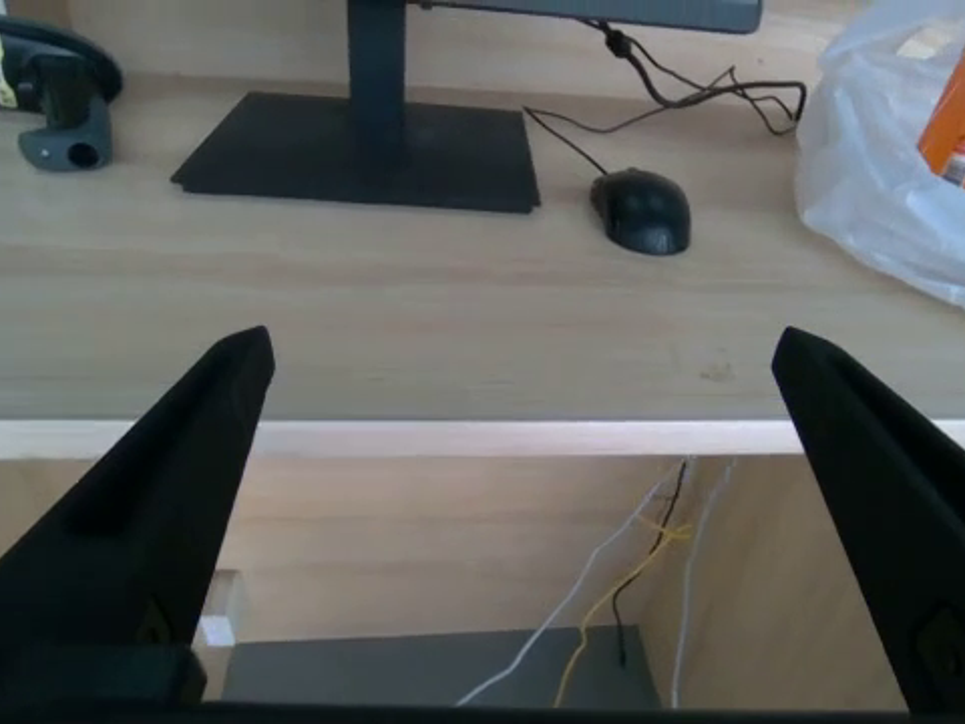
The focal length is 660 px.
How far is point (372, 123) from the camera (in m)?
0.474
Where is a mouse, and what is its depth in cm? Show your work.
Pixel: (638, 200)
Edges: (598, 212), (688, 212)
Apparent size = 688 - 598 = 90 px
Real size: about 5.4 cm
Distance = focal length * real size / apparent size = 660 * 5.4 / 90 = 39.6 cm
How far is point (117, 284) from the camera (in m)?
0.312
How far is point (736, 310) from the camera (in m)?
0.344
